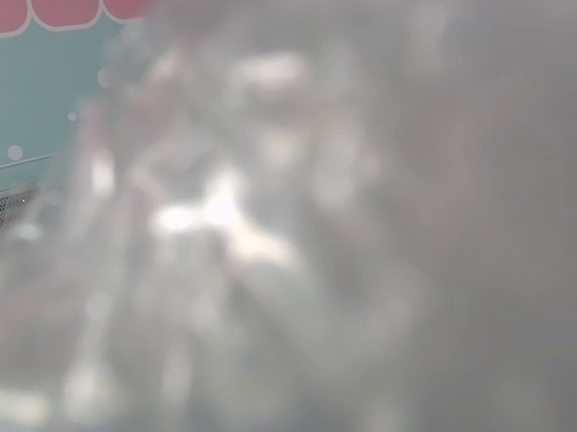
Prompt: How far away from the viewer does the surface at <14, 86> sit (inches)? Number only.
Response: 22.0

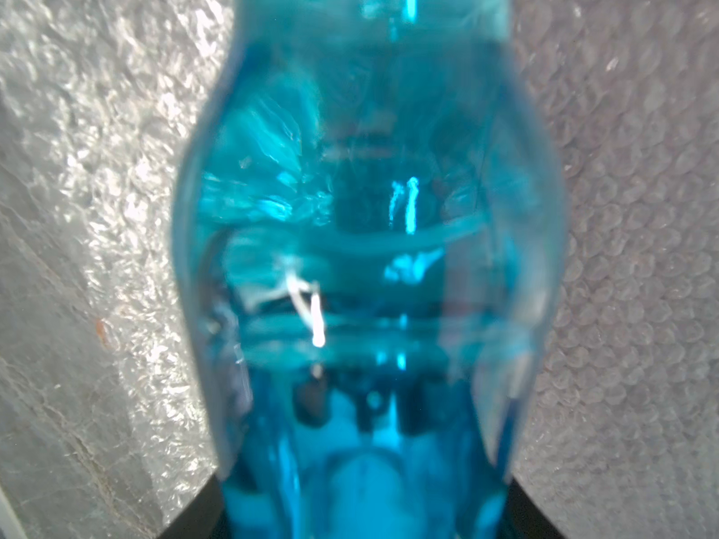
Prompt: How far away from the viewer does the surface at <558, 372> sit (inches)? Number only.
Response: 5.4

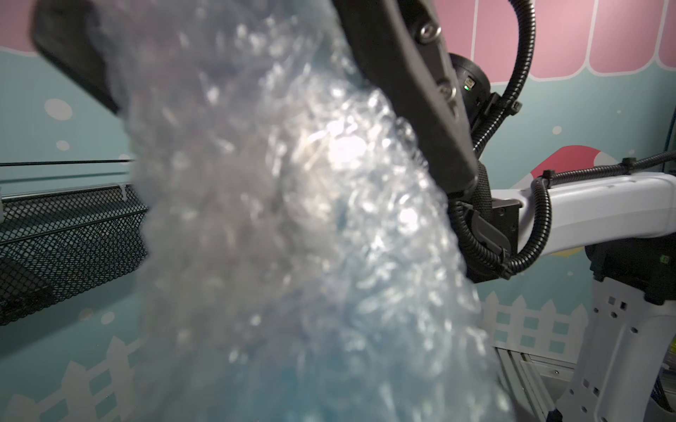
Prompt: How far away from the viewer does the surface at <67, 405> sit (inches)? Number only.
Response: 16.1

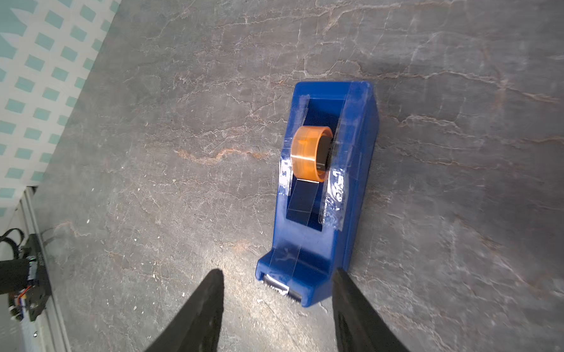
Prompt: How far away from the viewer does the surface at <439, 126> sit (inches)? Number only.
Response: 6.9

